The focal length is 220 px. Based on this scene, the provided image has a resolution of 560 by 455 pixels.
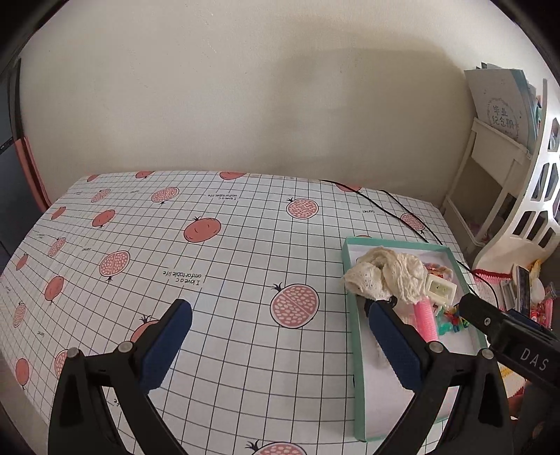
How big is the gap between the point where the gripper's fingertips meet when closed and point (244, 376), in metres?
0.15

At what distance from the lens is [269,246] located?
0.36m

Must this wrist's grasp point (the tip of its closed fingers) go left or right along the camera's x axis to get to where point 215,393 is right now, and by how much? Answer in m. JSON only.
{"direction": "left", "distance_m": 0.074}

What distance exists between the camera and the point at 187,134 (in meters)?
0.53

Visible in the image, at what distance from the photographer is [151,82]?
0.41m

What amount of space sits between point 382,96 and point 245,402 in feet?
2.10

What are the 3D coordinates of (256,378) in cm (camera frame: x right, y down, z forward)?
(-2.7, 16.1, 21.3)

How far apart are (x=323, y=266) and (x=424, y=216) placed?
32.3 centimetres

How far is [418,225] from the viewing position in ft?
1.37

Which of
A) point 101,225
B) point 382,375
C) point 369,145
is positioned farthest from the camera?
point 369,145

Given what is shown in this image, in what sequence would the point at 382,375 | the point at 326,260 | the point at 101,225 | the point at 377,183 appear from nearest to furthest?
the point at 382,375, the point at 326,260, the point at 101,225, the point at 377,183

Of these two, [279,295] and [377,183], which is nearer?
[279,295]

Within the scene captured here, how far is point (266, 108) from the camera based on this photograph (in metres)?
0.47

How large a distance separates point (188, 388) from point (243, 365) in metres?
0.07

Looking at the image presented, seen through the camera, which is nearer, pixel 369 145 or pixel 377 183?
pixel 369 145

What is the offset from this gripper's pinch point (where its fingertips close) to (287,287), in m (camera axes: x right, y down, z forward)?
(0.012, 0.032, 0.175)

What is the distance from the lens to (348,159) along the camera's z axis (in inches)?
21.10

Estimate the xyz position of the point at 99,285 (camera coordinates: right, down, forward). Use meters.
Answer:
(-0.320, 0.080, 0.277)

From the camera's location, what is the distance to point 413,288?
0.734 ft

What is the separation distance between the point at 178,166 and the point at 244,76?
35.0 centimetres

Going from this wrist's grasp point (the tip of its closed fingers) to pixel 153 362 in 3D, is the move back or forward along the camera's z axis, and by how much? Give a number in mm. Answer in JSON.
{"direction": "back", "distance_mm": 67}

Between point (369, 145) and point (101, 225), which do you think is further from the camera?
point (369, 145)

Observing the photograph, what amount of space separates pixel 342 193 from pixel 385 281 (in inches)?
11.77

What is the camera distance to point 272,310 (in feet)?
0.91

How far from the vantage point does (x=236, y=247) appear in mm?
355

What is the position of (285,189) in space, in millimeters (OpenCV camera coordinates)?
(14, -116, 479)

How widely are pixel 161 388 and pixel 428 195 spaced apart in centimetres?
78.1
